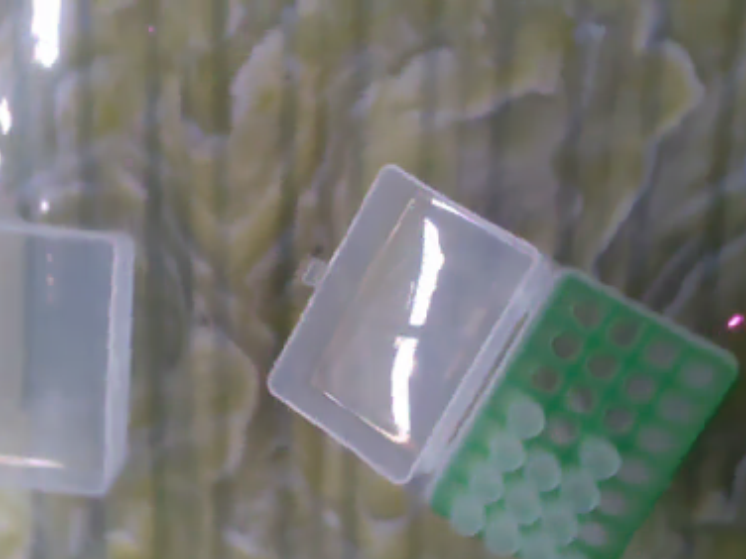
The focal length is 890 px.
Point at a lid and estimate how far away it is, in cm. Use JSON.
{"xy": [429, 280], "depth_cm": 52.0}
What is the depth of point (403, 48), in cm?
49.9
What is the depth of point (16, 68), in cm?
52.4
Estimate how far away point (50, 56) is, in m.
0.520
